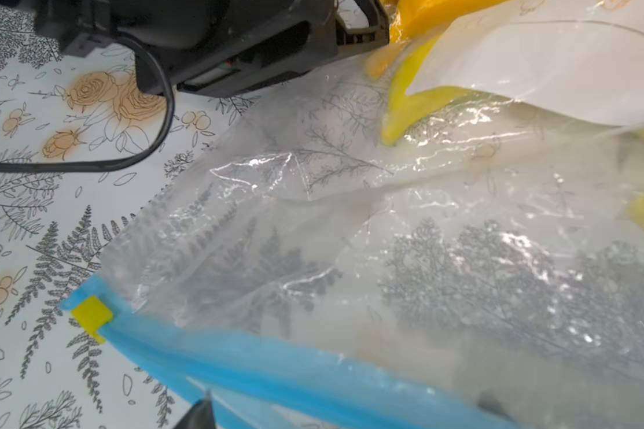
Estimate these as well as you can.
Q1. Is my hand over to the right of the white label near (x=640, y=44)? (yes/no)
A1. no

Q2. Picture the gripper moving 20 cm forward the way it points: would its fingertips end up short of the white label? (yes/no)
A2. no

